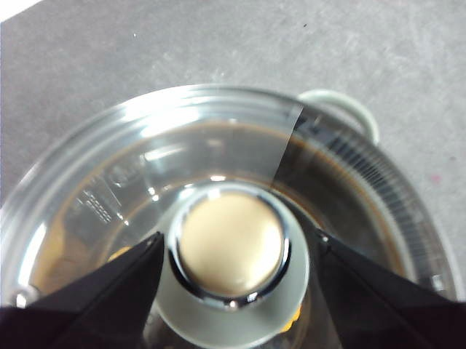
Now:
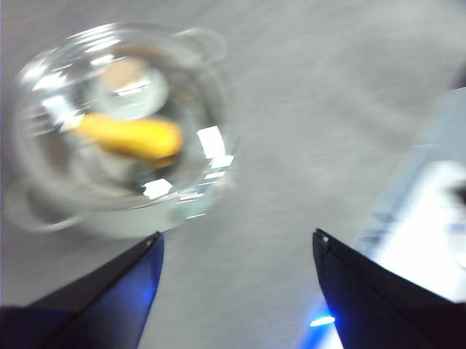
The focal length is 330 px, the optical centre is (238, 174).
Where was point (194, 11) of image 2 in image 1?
[296, 49]
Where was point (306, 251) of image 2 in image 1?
out of view
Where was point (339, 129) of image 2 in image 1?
out of view
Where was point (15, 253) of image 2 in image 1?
out of view
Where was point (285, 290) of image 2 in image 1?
out of view
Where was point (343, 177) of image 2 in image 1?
out of view
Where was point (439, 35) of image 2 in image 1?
out of view
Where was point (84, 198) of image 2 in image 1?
out of view
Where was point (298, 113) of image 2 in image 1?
out of view
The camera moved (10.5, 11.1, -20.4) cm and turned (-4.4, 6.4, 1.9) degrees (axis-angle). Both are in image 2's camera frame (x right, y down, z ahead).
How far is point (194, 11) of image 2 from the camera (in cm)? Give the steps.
Match in image 1: (296, 49)
Lens distortion: small
With the camera's turn undone = (296, 49) rotated by (4.4, -6.4, -1.9) degrees = (255, 20)
Parallax in x = 255 - 194 = 61 px
Pixels from centre = 255 - 238 = 17 px
Depth = (focal length * move right - pixels from centre * move ahead) / parallax = (330 * 10.5 - 17 * (-20.4)) / 61 = (3465 - (-346.8)) / 61 = 3811.8 / 61 = 62.5 cm
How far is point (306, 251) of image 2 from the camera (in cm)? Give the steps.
Match in image 1: out of view, so can't triangulate
Estimated depth ~ 49.0 cm
